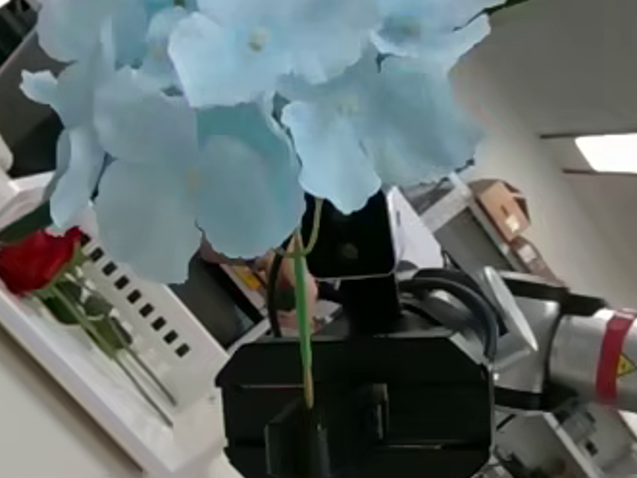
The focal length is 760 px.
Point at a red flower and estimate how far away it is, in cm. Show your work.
Position in the image: (33, 263)
Opposite edges: (30, 235), (50, 281)
Apparent size = √((50 - 30)² + (281 - 235)²) = 50 px
True size ≈ 5.7 cm
Depth = focal length · true size / apparent size = 760 · 5.7 / 50 = 86.6 cm
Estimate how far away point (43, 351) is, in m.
0.793
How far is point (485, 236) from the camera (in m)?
5.772
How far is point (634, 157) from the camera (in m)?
4.705
